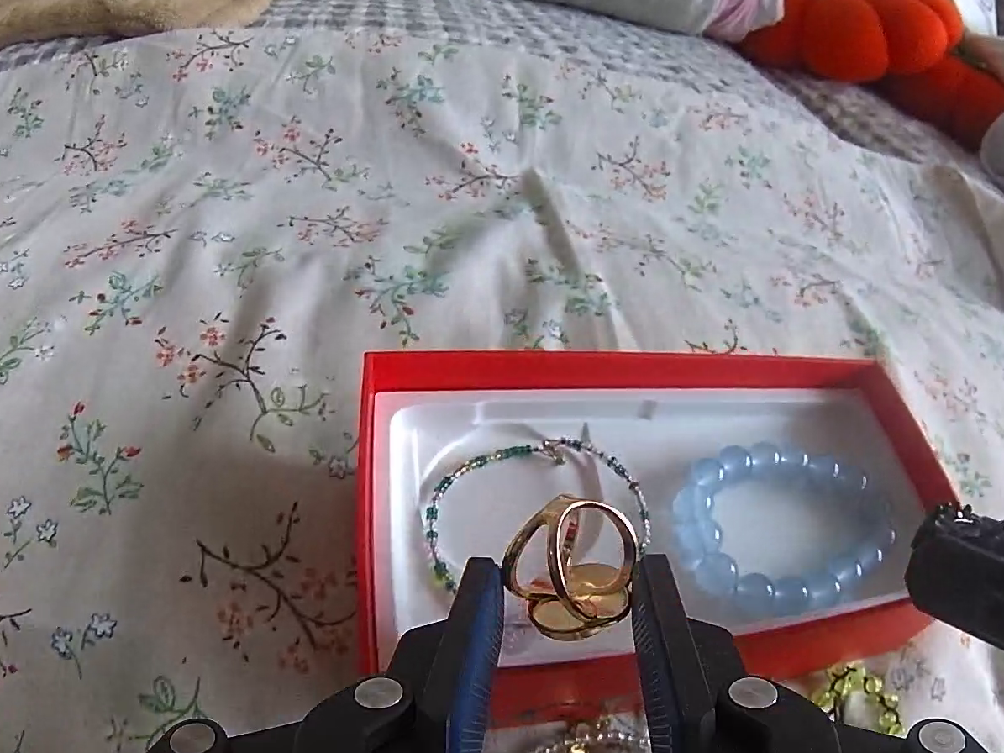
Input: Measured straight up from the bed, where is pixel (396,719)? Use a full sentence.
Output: Pixel (396,719) is 8.9 cm above the bed.
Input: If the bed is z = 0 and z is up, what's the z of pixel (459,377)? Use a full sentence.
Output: Measured up from the bed, pixel (459,377) is at 4.0 cm.
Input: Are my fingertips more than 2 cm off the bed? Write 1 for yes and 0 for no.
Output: 1.
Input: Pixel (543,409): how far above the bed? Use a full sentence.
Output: Measured up from the bed, pixel (543,409) is at 3.4 cm.
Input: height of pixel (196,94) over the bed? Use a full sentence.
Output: Pixel (196,94) is 1.7 cm above the bed.
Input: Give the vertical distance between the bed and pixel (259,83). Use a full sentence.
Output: Pixel (259,83) is 2.1 cm above the bed.
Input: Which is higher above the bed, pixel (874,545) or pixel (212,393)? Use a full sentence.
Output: The one that's higher is pixel (874,545).
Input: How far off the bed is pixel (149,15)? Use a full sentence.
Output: Pixel (149,15) is 6.8 cm above the bed.
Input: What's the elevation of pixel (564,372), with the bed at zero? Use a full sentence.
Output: Measured up from the bed, pixel (564,372) is at 4.3 cm.
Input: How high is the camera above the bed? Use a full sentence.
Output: The camera is 17.2 cm above the bed.
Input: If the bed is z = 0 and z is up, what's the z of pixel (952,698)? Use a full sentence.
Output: Relative to the bed, the height of pixel (952,698) is 0.0 cm.
